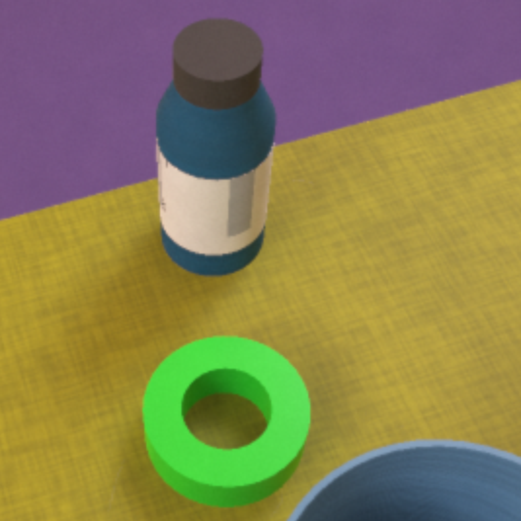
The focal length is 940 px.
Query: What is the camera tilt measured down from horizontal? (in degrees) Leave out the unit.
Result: 54
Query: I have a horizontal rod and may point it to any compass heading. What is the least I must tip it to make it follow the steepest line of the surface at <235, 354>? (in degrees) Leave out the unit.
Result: 0
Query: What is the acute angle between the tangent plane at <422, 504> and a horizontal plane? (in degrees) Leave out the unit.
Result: 87
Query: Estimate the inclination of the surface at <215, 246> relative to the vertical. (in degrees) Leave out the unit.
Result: 0
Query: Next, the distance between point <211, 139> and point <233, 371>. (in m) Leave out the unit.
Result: 0.083
